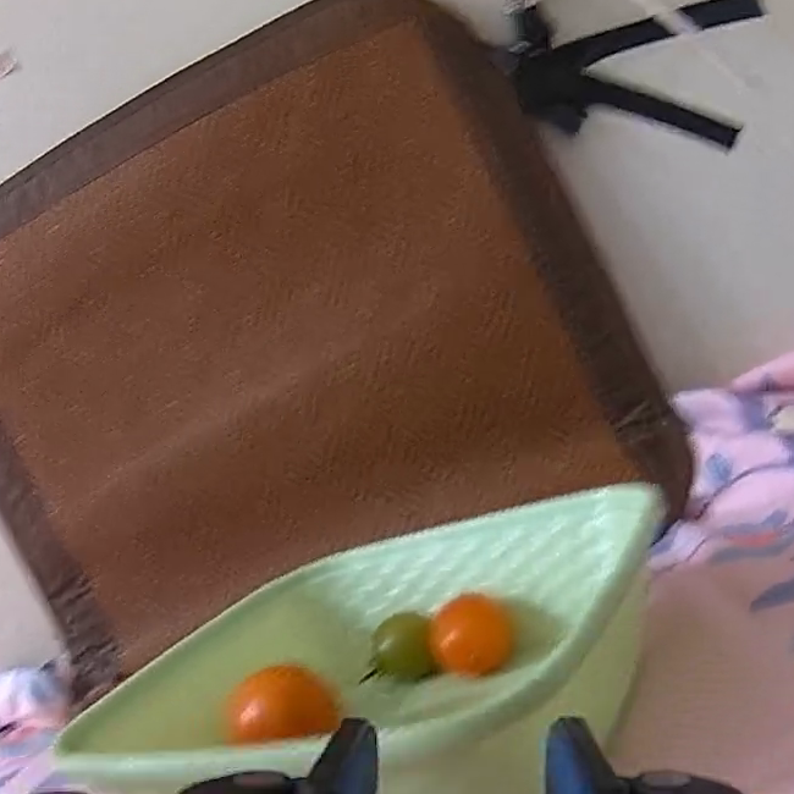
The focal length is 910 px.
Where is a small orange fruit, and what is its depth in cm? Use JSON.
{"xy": [277, 702], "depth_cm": 28.3}
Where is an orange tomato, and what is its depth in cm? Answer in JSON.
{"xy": [474, 626], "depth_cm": 32.5}
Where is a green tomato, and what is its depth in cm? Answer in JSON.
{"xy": [400, 654], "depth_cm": 34.1}
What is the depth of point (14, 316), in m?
0.479
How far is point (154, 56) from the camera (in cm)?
45.9
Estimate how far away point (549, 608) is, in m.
0.334
